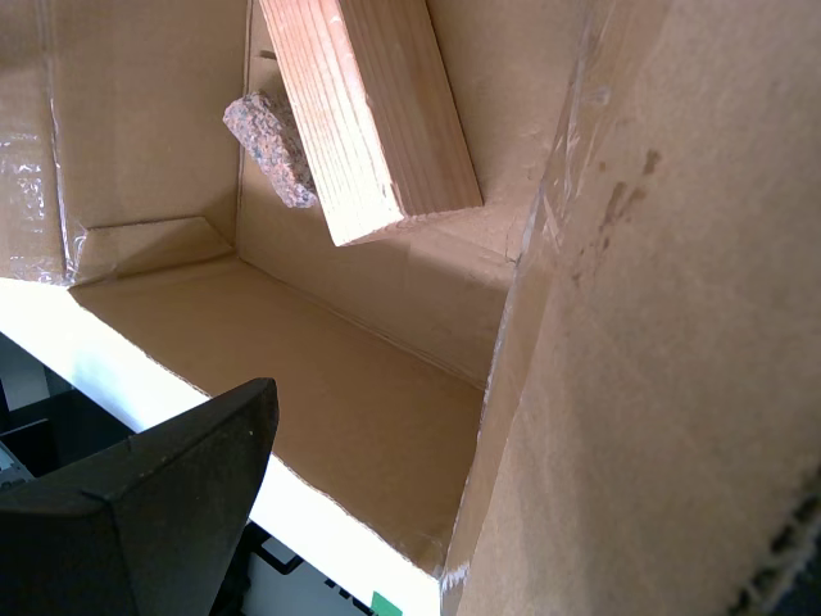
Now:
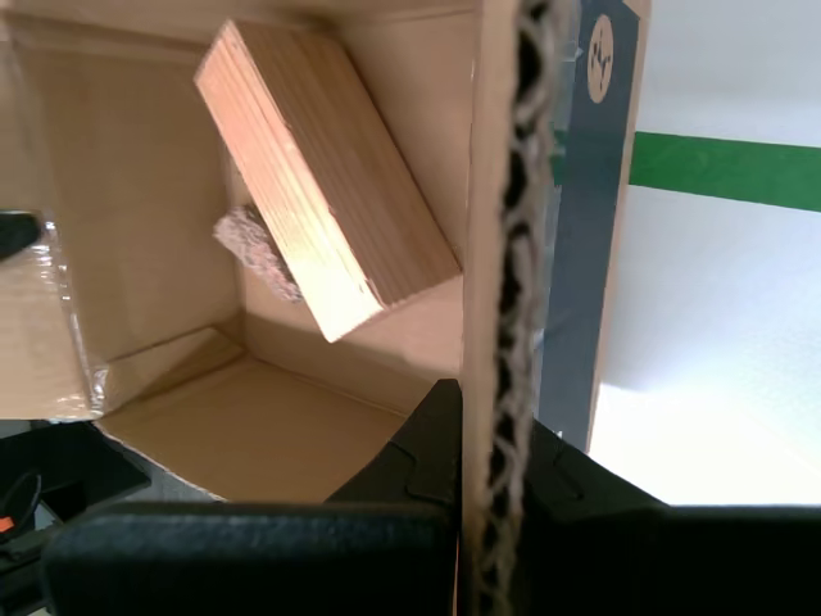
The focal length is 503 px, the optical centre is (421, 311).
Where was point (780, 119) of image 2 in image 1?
out of view
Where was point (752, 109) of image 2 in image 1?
out of view
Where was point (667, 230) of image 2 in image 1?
out of view
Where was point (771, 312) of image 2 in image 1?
out of view
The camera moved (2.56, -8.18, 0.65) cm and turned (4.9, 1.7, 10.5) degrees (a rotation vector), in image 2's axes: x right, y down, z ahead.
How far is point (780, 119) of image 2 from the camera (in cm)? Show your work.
In image 1: out of view, so can't triangulate
Depth by eye ≈ 13.5 cm
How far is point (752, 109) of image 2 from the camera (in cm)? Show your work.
In image 1: out of view, so can't triangulate
Depth by eye ≈ 13.7 cm
